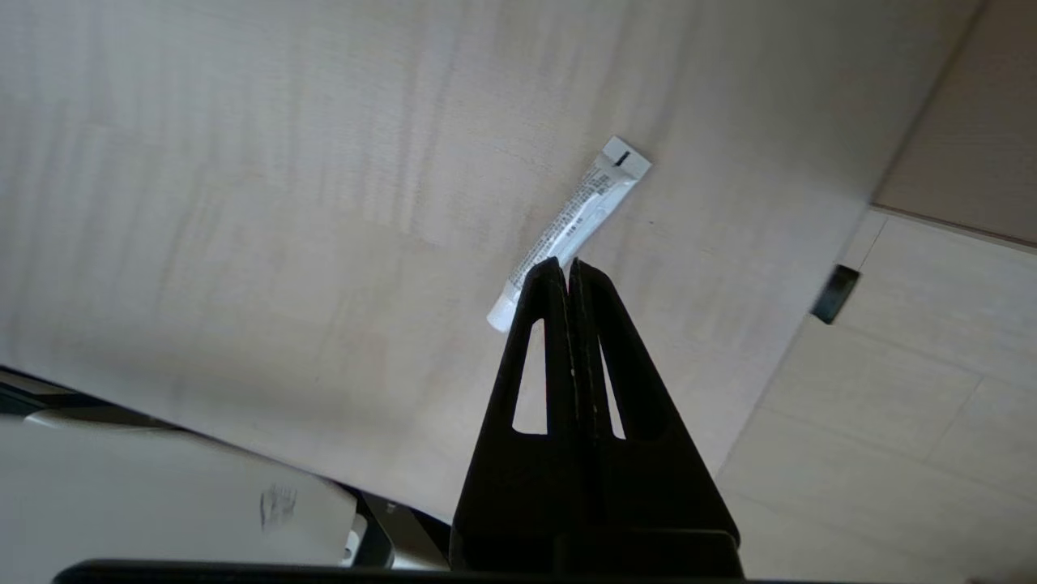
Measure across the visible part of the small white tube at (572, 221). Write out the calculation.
Physical span ≈ 7.9 cm
Opposite edges: (489, 322), (634, 148)
Span in pixels = √((634 − 489)² + (322 − 148)²) = 226 px
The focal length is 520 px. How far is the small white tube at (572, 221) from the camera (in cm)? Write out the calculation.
Distance from the camera = focal length × physical span / span in pixels = 520 × 7.9 / 226 = 18.2 cm
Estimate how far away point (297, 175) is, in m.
0.186
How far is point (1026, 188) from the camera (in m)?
0.115
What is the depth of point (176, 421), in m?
0.217
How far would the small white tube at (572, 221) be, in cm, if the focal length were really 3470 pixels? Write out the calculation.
Distance from the camera = focal length × physical span / span in pixels = 3470 × 7.9 / 226 = 121.3 cm
